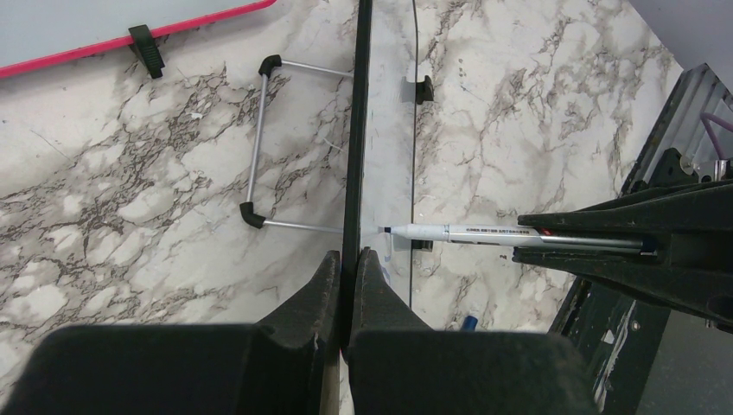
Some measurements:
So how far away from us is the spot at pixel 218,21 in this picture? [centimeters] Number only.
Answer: 33.6
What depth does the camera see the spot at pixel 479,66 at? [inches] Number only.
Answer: 17.6
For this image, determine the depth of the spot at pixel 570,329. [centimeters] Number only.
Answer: 41.7
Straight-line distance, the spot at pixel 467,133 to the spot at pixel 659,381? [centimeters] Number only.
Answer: 38.1
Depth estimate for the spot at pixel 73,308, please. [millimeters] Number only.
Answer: 256
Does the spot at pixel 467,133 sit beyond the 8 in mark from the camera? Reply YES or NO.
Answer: YES
